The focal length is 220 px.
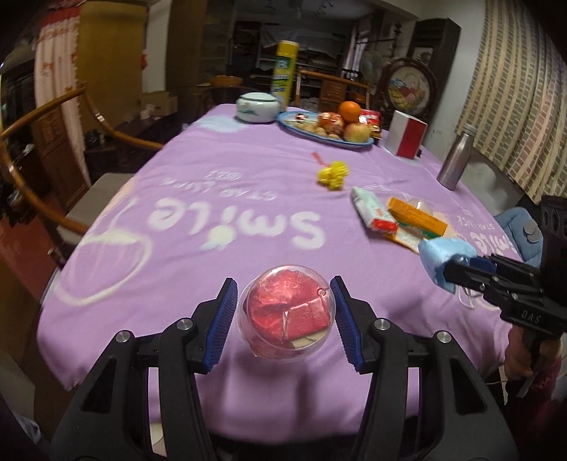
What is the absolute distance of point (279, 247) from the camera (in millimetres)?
263

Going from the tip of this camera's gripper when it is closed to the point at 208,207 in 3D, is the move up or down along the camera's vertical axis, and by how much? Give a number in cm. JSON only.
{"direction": "up", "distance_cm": 6.2}

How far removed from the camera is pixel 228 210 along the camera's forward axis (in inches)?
11.78

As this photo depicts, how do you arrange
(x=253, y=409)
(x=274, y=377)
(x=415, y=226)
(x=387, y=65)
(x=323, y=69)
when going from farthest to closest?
1. (x=323, y=69)
2. (x=387, y=65)
3. (x=415, y=226)
4. (x=274, y=377)
5. (x=253, y=409)

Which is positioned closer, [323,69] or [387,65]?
[387,65]

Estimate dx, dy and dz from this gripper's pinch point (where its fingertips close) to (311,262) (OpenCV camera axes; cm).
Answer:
(3.2, 0.7, 12.2)

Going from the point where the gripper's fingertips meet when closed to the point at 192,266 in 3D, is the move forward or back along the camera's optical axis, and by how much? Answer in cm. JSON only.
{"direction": "forward", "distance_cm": 8.9}

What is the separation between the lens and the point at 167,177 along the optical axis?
33.3cm

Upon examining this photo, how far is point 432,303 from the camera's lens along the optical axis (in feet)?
0.736

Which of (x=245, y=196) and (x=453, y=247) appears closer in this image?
(x=453, y=247)

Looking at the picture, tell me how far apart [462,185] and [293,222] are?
2.317ft

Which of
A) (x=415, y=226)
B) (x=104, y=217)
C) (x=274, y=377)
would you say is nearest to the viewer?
(x=274, y=377)

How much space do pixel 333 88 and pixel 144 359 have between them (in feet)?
5.488

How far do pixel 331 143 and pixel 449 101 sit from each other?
1.662 m

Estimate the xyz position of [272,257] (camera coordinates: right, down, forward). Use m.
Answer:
(-0.013, 0.035, 0.250)

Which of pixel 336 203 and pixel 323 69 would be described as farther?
pixel 323 69

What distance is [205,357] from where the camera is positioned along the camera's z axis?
6.5 centimetres

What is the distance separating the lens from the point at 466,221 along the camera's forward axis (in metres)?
0.406

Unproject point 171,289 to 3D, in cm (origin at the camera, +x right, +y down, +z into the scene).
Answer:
(-11.3, 6.2, 19.2)

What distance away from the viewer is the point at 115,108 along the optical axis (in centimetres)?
137.7

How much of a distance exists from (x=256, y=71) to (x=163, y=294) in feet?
14.012

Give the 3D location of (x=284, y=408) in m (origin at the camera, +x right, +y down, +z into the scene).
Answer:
(0.000, 0.140, 0.126)

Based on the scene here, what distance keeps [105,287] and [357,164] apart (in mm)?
539

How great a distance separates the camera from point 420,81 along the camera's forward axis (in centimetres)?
54.6

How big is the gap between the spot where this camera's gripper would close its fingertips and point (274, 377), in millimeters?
87

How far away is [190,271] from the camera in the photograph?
214 mm

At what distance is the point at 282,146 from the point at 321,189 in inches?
7.44
